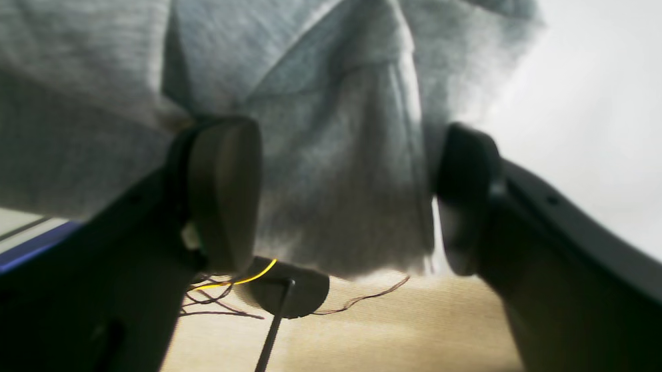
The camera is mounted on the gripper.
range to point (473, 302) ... 1.001 meters.
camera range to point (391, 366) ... 1.068 meters.
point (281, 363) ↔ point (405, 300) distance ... 0.407 meters.
